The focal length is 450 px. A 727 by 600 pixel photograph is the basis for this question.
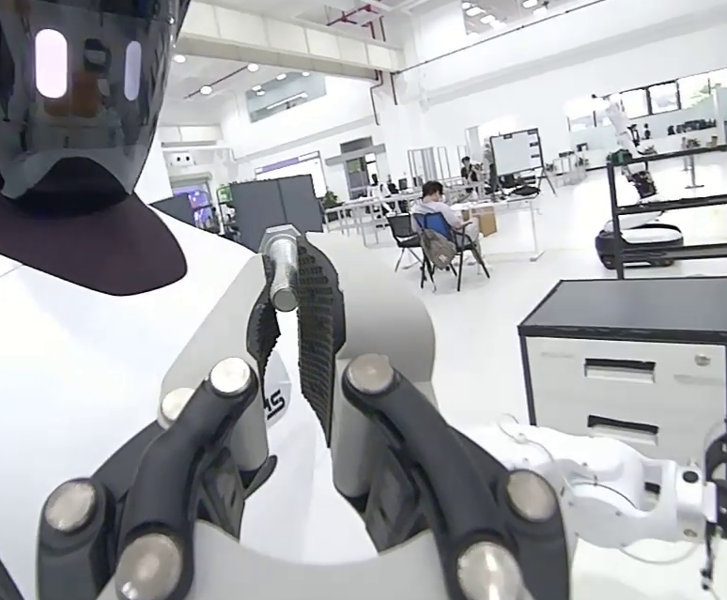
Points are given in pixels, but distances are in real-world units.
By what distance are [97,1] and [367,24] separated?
7.460m

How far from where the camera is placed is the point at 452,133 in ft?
21.944

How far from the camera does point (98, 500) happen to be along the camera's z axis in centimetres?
6.9

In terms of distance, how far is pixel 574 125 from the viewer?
584.6cm

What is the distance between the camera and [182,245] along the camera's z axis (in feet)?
1.080

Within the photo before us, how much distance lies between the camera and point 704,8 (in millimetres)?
4911

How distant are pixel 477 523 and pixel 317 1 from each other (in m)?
6.804

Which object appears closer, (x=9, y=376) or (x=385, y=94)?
(x=9, y=376)

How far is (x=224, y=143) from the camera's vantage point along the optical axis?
6076 millimetres

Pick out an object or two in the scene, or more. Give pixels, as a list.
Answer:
- metal bolt [282, 258]

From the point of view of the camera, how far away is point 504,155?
16.876ft

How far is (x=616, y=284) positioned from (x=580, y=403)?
0.320 m

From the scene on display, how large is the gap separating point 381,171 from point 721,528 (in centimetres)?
624.9

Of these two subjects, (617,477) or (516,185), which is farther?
(516,185)

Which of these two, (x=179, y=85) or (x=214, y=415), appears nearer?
(x=214, y=415)

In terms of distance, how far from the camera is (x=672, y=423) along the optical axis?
839mm

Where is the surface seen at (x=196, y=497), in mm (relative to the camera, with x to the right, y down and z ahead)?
(-27, 31, 70)

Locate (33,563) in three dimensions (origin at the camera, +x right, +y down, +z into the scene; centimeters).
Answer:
(-15.9, 12.8, 20.6)
